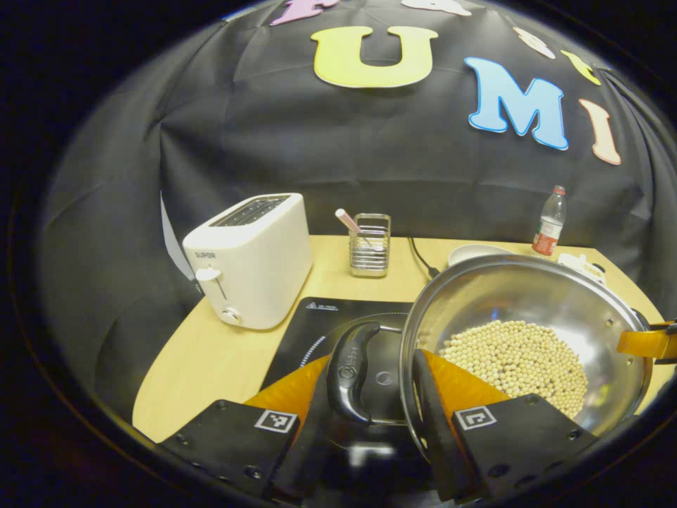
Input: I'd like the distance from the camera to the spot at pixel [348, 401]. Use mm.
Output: It's about 94 millimetres away.
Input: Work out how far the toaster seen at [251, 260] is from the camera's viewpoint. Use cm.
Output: It's about 27.1 centimetres away.
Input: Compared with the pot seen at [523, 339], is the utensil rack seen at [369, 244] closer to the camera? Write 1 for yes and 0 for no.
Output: 0
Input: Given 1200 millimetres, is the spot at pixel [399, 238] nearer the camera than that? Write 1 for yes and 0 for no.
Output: 1
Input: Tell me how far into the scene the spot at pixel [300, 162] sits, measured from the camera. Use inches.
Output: 20.8 inches.
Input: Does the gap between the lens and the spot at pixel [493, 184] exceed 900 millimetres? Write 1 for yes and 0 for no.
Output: 0
